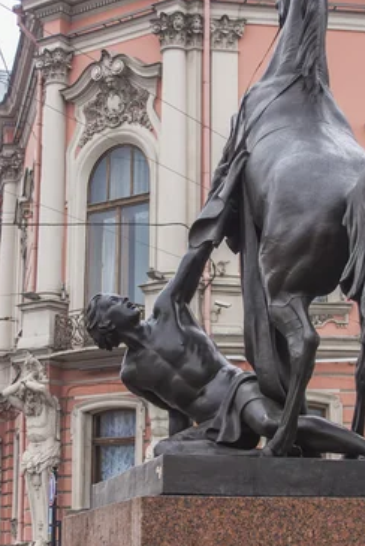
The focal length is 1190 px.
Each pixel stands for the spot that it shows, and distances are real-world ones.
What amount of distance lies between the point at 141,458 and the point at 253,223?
50.1 feet

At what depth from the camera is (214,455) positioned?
4490 millimetres

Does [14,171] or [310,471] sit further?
[14,171]

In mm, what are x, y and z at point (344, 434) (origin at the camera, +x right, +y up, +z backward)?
(645, -642, -4709)

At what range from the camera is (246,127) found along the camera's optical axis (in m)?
5.40

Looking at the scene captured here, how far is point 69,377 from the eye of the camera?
70.3 feet

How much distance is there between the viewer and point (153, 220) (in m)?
20.7

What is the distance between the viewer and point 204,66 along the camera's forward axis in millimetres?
20633

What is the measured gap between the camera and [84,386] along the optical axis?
21277 millimetres

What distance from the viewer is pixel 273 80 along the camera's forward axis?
17.7 feet

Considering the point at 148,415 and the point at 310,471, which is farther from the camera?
the point at 148,415

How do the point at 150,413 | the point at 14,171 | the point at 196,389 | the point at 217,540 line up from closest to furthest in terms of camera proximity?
the point at 217,540, the point at 196,389, the point at 150,413, the point at 14,171

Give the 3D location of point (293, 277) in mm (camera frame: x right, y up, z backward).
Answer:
(448, -18, -4771)

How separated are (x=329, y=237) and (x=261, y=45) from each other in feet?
54.7

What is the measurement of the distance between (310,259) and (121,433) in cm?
1657

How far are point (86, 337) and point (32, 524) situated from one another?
353 cm

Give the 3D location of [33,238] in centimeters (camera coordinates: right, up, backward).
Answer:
(-293, 68, -2352)

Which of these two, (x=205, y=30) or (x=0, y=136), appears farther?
(x=0, y=136)

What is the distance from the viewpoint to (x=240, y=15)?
20.9 metres

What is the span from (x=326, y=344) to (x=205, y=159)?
3779mm

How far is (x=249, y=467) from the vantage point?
14.5ft

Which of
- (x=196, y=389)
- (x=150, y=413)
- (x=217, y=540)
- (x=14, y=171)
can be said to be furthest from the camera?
(x=14, y=171)

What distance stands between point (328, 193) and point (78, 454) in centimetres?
1687
